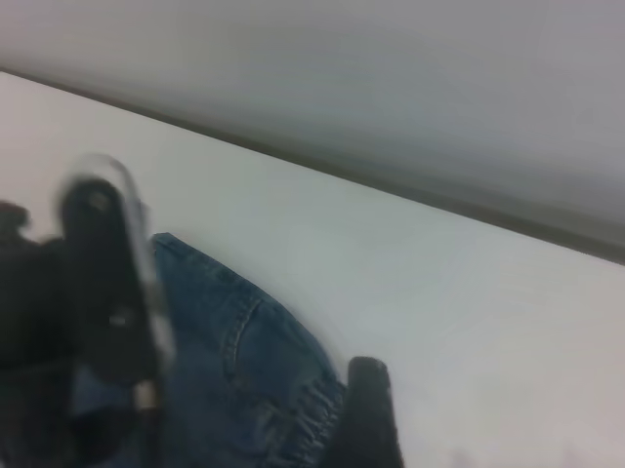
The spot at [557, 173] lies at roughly 19.7 in from the camera.
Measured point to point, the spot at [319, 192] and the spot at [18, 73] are 17.6 in apart.
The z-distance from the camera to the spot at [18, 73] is 29.4 in.
